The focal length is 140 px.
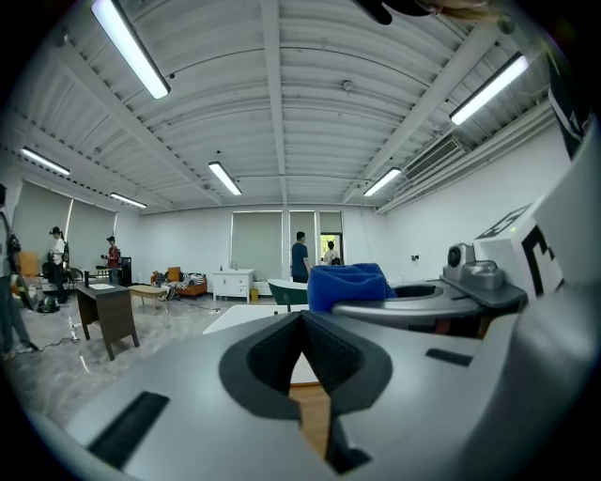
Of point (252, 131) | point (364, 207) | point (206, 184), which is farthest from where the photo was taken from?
point (364, 207)

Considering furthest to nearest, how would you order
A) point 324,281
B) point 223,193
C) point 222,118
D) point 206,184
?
point 223,193 → point 206,184 → point 222,118 → point 324,281

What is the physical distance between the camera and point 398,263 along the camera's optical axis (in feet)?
12.43

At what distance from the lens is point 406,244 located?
3509mm

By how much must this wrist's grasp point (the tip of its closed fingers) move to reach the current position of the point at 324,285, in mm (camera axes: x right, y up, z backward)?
(13, 16, -9)

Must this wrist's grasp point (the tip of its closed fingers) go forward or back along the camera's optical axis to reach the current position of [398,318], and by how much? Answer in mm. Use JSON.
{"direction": "back", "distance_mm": 35}

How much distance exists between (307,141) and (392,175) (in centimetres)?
165.0

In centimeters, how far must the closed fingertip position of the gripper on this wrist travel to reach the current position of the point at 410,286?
11.2

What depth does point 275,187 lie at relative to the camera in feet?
11.52

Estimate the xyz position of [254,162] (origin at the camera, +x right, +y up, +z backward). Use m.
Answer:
(-0.860, 1.517, -2.455)

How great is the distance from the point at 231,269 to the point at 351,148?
4087 millimetres

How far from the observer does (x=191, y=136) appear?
1.54 metres

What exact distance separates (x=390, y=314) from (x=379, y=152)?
9.647 ft

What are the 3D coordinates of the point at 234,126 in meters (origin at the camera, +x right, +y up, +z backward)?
(-0.919, 1.625, -1.566)

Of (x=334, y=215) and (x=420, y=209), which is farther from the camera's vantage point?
(x=334, y=215)

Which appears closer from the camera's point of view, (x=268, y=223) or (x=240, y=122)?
(x=240, y=122)

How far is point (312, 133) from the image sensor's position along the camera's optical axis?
72.29 inches

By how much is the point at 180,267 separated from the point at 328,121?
5.10 m

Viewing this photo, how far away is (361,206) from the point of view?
4339 mm

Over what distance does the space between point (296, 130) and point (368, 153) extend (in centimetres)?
138.0

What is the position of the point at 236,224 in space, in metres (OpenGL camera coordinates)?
(-1.931, 0.523, -4.092)

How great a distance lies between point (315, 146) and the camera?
2.11 metres

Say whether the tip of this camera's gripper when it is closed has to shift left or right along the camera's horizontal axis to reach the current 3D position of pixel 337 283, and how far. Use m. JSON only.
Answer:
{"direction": "right", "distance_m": 0.023}

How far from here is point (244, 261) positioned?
4005mm

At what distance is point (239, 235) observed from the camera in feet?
13.35

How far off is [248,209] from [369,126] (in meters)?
3.69

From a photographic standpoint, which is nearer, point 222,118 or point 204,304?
point 222,118
